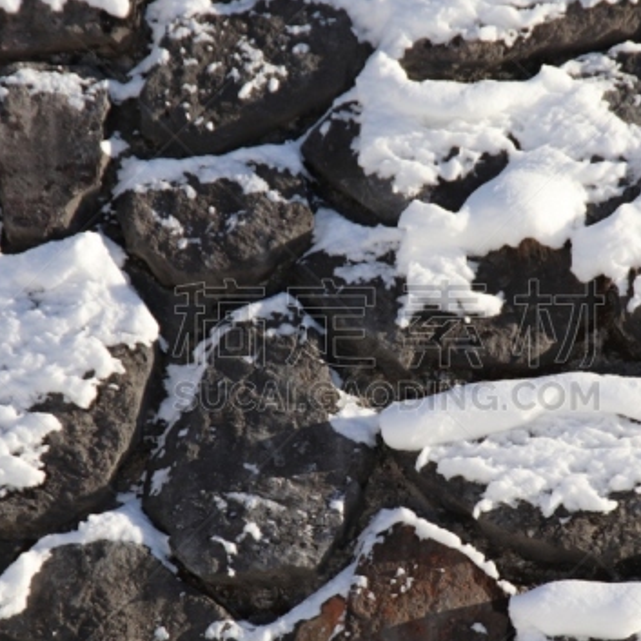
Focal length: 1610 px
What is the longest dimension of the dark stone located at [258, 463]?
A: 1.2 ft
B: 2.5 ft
A

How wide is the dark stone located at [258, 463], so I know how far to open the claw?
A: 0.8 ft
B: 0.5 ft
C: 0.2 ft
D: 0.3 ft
A

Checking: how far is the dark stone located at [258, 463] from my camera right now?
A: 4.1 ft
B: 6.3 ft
B

